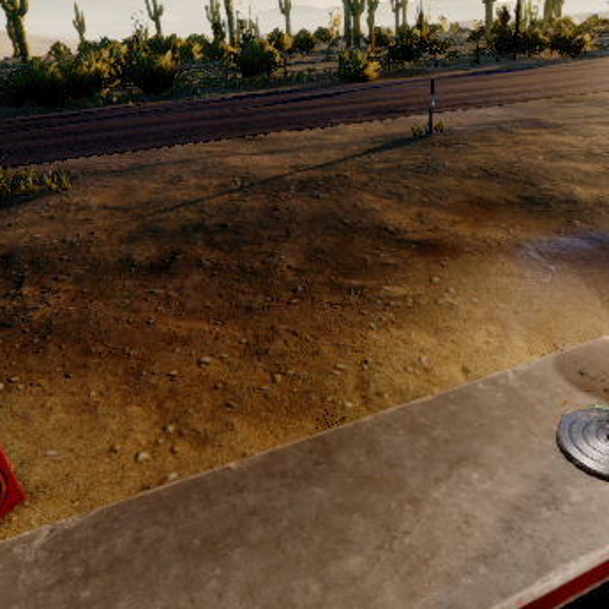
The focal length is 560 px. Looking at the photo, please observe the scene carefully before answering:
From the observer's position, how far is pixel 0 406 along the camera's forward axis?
14.5 ft

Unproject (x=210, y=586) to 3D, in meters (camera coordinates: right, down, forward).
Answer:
(-0.42, 1.30, 2.74)

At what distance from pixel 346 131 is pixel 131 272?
7804 millimetres

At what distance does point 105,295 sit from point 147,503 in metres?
3.24

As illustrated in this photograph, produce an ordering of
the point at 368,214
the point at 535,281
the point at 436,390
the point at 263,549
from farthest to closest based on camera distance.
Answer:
the point at 368,214
the point at 535,281
the point at 436,390
the point at 263,549

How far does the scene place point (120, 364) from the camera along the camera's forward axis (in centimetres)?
486

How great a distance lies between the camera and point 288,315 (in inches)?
214

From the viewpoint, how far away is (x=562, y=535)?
281 centimetres

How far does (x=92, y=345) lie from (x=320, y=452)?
2.63 metres

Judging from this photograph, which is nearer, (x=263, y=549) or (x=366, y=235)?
(x=263, y=549)

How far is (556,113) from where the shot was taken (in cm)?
1350

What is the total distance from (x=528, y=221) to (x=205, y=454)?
214 inches

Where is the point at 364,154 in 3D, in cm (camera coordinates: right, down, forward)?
(119, -292, 1068)

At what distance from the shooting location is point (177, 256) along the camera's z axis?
676 centimetres

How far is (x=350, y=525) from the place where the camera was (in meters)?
2.98

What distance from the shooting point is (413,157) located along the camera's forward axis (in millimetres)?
10204

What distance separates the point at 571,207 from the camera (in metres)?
7.60

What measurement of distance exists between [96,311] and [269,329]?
1787 millimetres

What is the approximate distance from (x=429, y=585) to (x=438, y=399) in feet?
4.70

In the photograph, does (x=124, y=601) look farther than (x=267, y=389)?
No

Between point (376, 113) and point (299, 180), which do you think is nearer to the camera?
point (299, 180)

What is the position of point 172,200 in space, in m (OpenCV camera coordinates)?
(-1.98, -1.61, 8.69)

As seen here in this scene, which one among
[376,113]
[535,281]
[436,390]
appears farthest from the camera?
[376,113]
